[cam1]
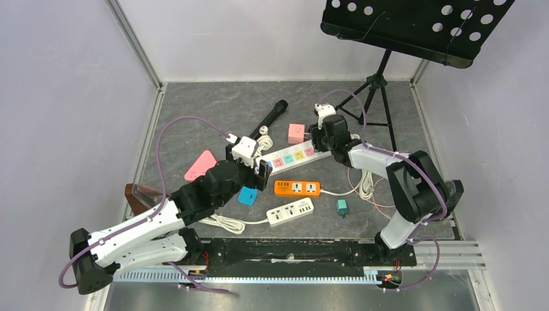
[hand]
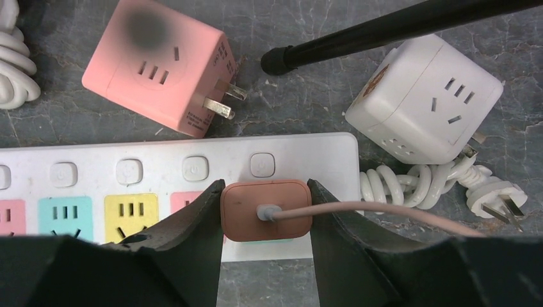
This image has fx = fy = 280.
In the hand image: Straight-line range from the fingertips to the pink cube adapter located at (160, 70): 0.084 m.
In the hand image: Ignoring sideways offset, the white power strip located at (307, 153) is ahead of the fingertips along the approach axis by 0.028 m.
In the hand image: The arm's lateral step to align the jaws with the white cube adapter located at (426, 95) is 0.084 m to the right.
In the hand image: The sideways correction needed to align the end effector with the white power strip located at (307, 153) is 0.024 m to the right.
